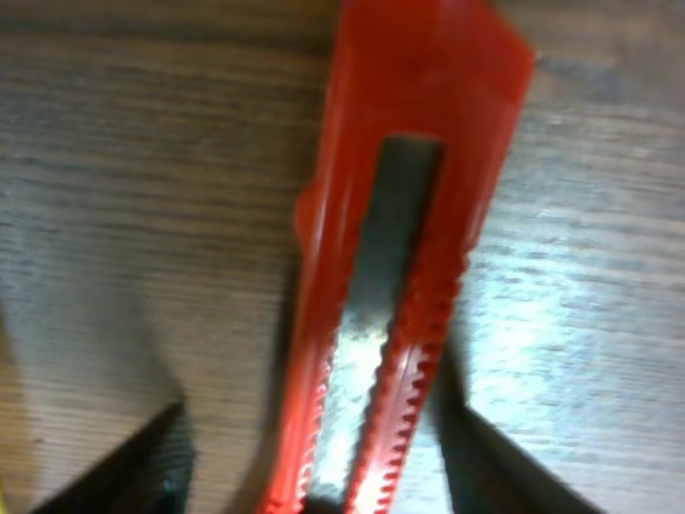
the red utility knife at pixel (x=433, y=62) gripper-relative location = 1.4 cm right, 6.9 cm up, 1.1 cm back
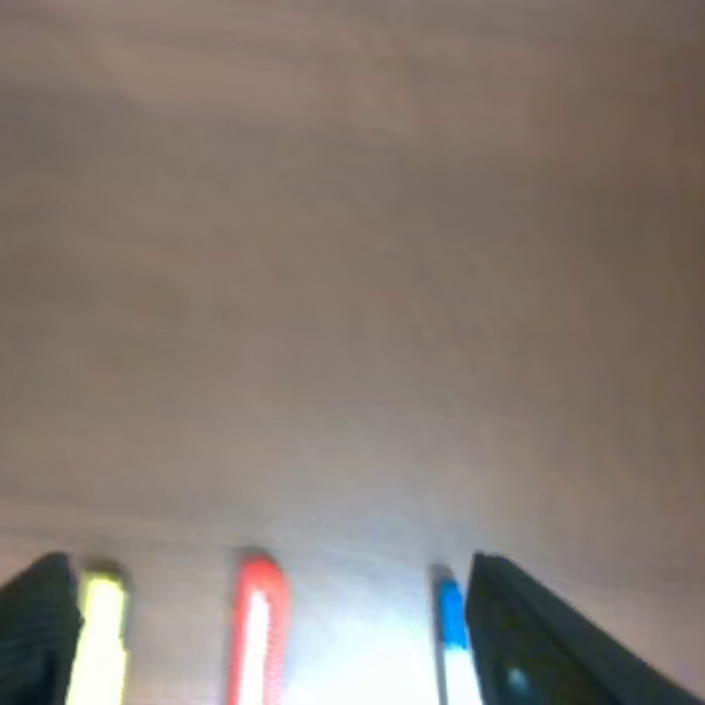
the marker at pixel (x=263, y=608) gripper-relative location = 0.9 cm left, 21.5 cm down, 19.8 cm forward
